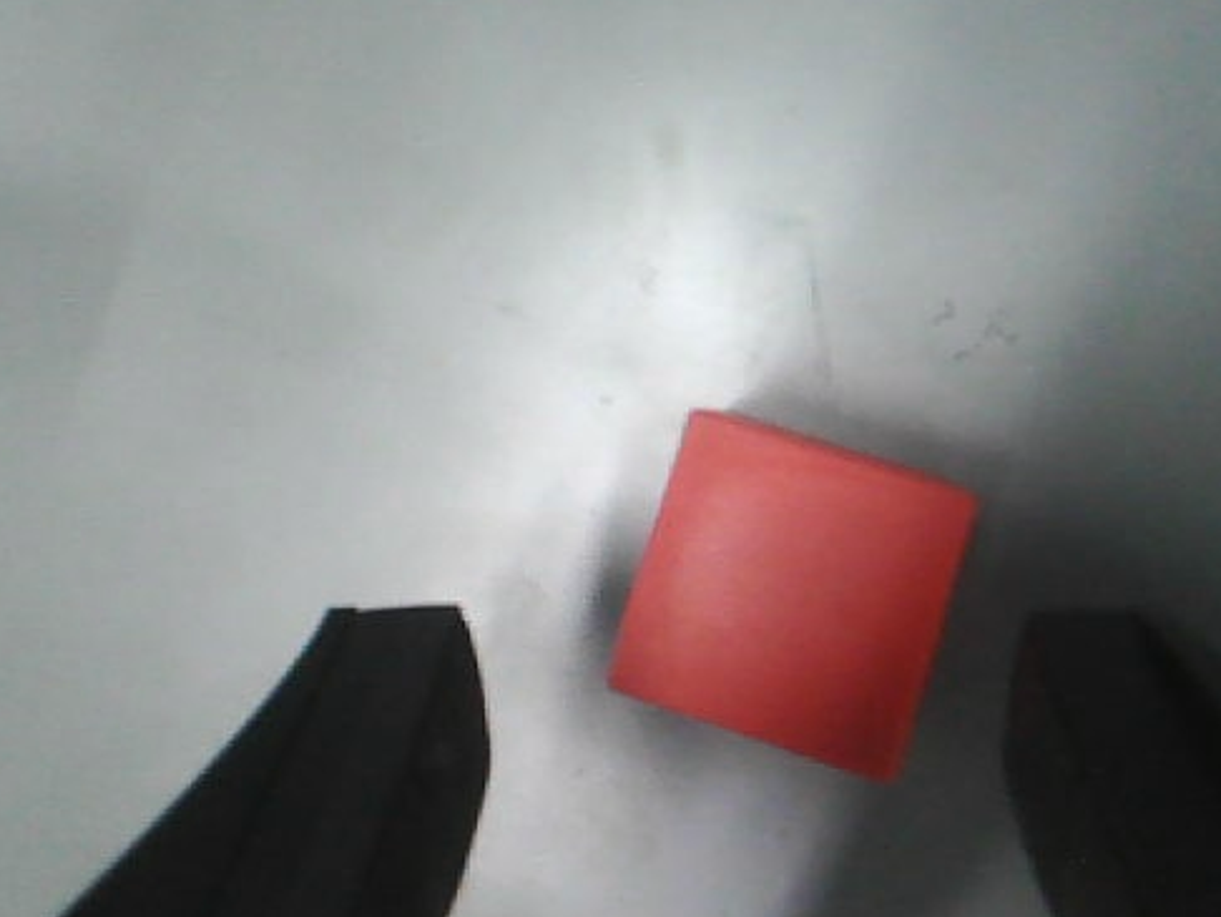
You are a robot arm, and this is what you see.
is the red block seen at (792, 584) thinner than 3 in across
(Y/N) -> Y
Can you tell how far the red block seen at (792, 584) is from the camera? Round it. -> 0.14 m.
